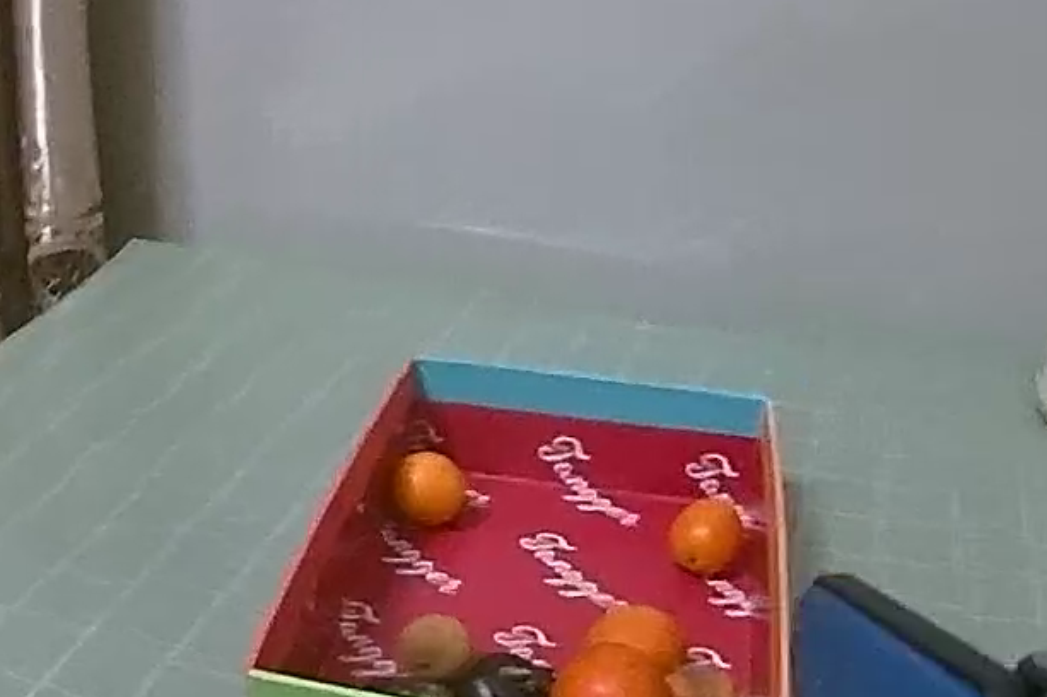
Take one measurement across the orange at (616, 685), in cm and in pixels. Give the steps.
Physical size: about 3.6 cm
Endpoints: (555, 679), (671, 691)
Apparent size = sqrt((671 - 555)^2 + (691 - 679)^2) = 117 px
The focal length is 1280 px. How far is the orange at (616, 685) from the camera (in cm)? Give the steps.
Depth = focal length * physical size / apparent size = 1280 * 3.6 / 117 = 39.4 cm
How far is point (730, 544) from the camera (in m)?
0.49
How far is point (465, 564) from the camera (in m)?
0.51
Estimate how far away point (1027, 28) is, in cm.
65.6
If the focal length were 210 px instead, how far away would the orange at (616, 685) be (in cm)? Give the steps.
Depth = focal length * physical size / apparent size = 210 * 3.6 / 117 = 6.5 cm
